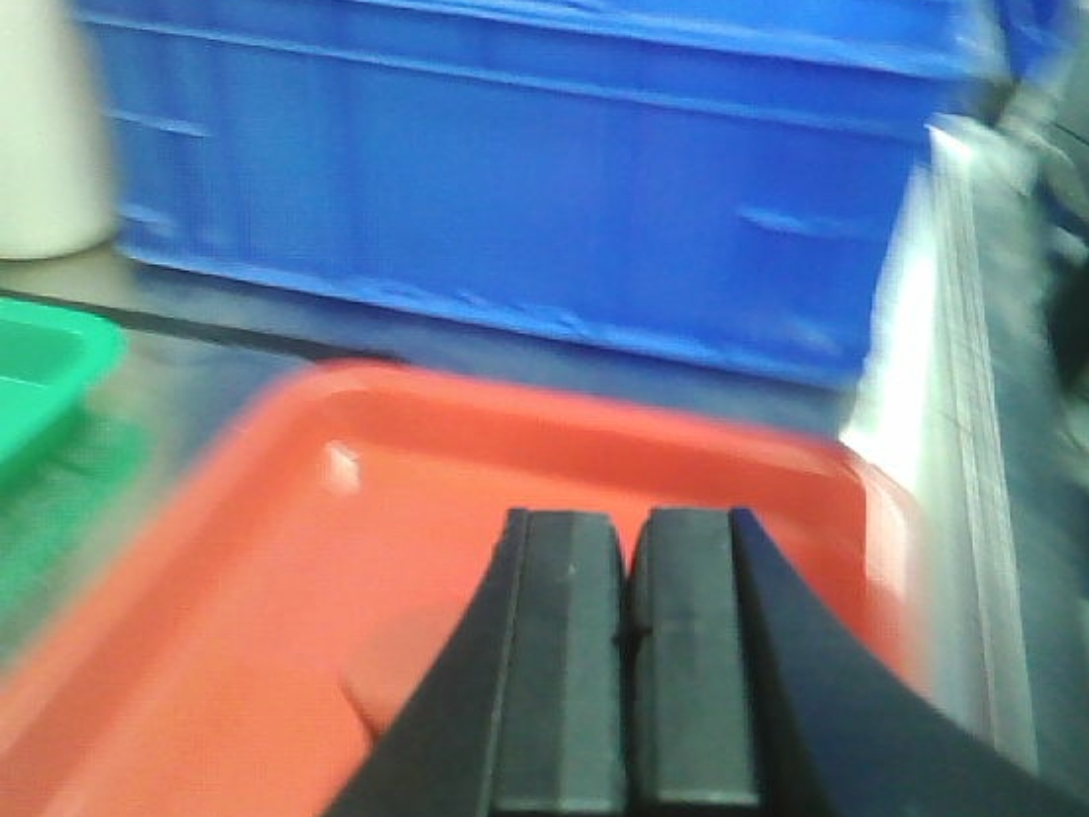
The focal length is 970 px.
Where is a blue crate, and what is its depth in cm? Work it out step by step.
Location: (667, 194)
Edge pixels: (115, 128), (893, 219)
Span in pixels = sqrt((893 - 115)^2 + (219 - 128)^2) = 783 px
Actual span: about 38.5 cm
Depth = focal length * actual span / span in pixels = 970 * 38.5 / 783 = 47.7 cm
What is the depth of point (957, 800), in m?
0.062
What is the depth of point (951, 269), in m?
0.560
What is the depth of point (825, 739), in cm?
7.0
